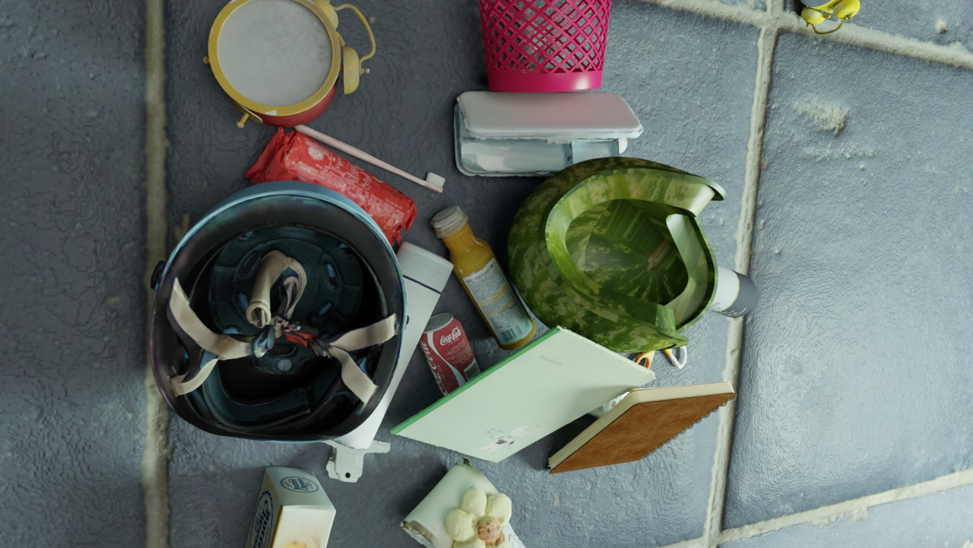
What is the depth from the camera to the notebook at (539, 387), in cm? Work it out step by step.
Edges: (392, 432), (654, 374)
True size across the line of sight ≈ 30.3 cm
Apparent size = √((654 - 392)² + (432 - 374)²) = 268 px
Focal length ≈ 700 px
Depth = focal length × true size / apparent size = 700 × 30.3 / 268 = 79.1 cm
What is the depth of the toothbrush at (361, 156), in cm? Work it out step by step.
Edges: (298, 125), (443, 187)
True size across the line of sight ≈ 17.3 cm
Apparent size = √((443 - 298)² + (187 - 125)²) = 158 px
Depth = focal length × true size / apparent size = 700 × 17.3 / 158 = 76.6 cm
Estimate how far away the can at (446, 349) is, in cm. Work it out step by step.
Edges: (432, 316), (463, 384)
True size across the line of sight ≈ 8.9 cm
Apparent size = √((463 - 432)² + (384 - 316)²) = 75 px
Depth = focal length × true size / apparent size = 700 × 8.9 / 75 = 83.1 cm
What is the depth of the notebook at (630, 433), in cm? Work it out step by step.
Edges: (550, 472), (735, 394)
True size across the line of sight ≈ 25.8 cm
Apparent size = √((735 - 550)² + (472 - 394)²) = 201 px
Depth = focal length × true size / apparent size = 700 × 25.8 / 201 = 89.9 cm
